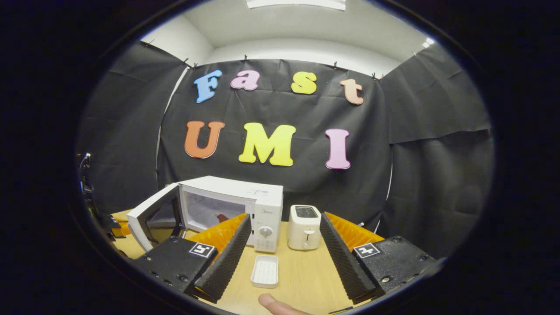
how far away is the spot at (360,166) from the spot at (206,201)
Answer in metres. Looks like 0.991 m.
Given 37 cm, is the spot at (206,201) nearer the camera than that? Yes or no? No.
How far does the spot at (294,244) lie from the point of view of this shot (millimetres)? It's 444 mm away.
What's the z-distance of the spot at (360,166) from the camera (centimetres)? 85.8 cm.
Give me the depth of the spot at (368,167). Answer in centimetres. Somewhere near 85.2 cm.
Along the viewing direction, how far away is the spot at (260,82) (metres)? I'd estimate 0.933 m.
